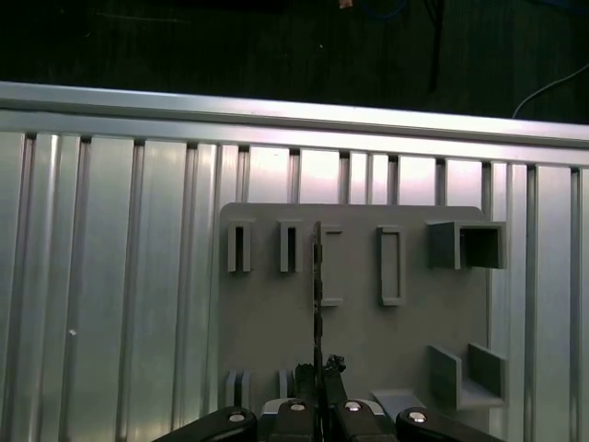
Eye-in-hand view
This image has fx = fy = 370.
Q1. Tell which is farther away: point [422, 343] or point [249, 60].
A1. point [249, 60]

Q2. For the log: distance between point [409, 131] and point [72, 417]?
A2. 337 mm

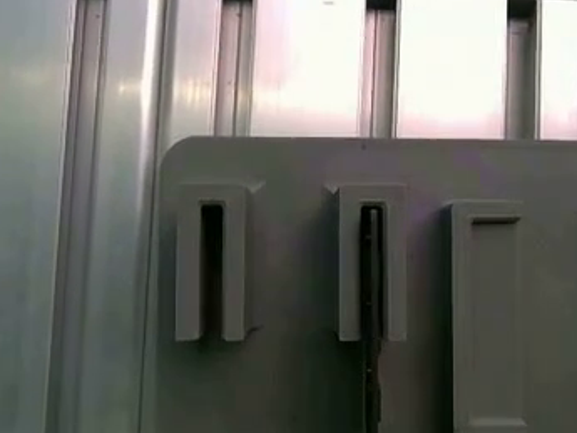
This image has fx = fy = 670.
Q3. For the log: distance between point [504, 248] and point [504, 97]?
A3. 44 mm

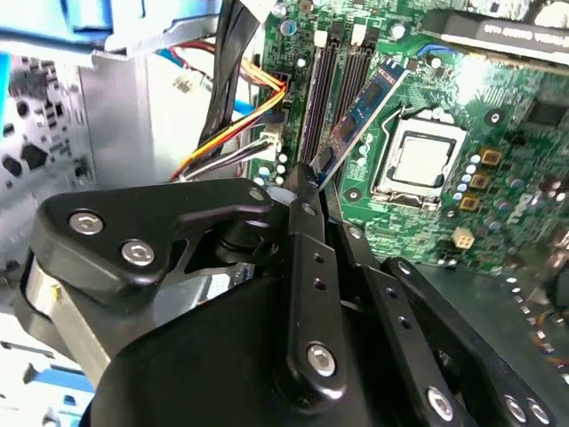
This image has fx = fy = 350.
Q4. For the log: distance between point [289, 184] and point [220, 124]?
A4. 72 mm

